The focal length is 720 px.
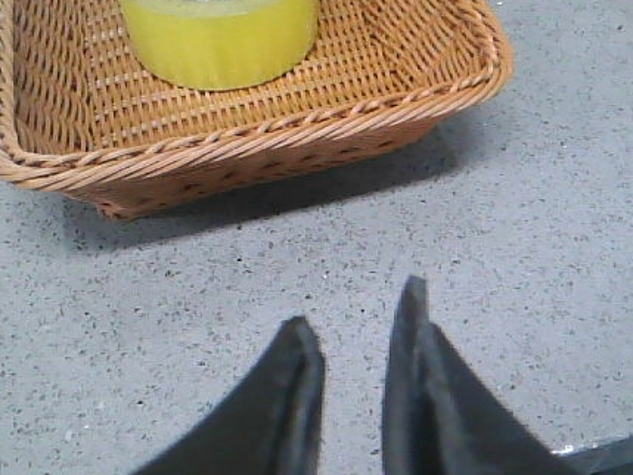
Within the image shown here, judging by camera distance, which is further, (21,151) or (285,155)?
(285,155)

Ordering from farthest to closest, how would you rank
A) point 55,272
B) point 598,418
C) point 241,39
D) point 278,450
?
1. point 241,39
2. point 55,272
3. point 598,418
4. point 278,450

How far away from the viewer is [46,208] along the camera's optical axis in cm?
37.7

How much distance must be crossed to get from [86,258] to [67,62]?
0.418 ft

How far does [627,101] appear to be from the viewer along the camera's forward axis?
0.41m

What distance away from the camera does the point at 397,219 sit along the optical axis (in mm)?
362

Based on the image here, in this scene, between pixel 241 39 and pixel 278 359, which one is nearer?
pixel 278 359

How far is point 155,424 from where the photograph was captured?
0.996ft

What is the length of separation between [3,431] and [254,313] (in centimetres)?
10.9

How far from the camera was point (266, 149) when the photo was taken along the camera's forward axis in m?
0.31

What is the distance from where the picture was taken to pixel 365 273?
34.3 centimetres

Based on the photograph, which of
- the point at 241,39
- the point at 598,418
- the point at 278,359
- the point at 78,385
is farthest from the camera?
the point at 241,39

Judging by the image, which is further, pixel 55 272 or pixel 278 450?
pixel 55 272

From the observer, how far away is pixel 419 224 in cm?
35.8

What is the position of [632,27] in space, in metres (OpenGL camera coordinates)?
(0.201, 0.134, -0.446)

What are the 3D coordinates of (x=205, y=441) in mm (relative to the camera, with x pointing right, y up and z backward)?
(-12, -23, -83)

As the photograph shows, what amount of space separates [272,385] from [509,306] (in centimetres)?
24.9

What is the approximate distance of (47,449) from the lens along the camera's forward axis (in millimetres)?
301

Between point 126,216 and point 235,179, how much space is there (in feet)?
0.20

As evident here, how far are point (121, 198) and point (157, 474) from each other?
0.905ft

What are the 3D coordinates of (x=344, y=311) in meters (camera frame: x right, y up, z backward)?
(0.013, -0.034, -0.330)

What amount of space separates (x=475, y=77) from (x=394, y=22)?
0.349 ft

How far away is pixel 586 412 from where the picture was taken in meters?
0.29
